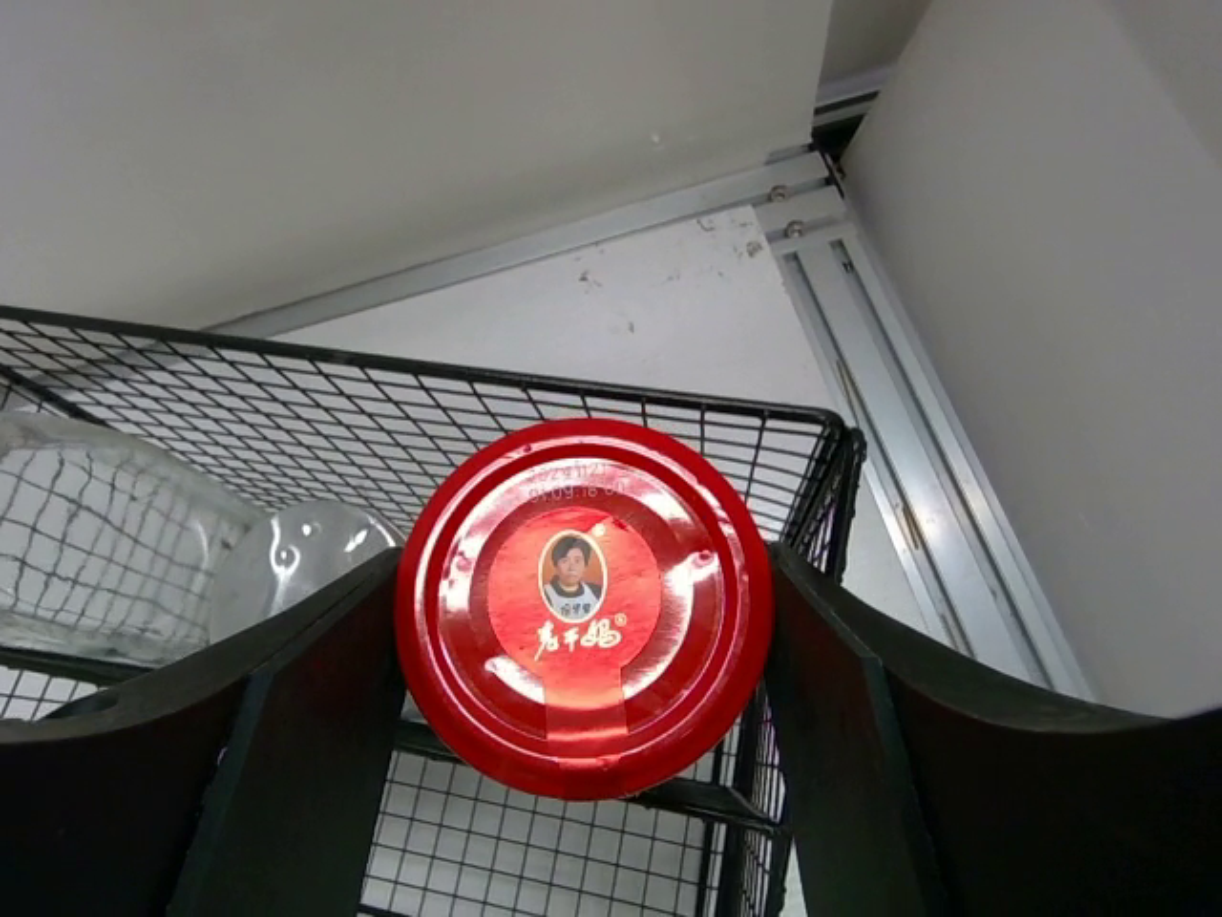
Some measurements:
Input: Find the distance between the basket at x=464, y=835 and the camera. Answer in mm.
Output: 349 millimeters
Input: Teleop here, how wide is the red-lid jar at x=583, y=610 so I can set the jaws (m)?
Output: 0.058 meters
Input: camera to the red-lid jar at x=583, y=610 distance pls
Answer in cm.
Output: 11.7 centimeters
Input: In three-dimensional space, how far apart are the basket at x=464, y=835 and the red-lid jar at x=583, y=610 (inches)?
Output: 11.2 inches
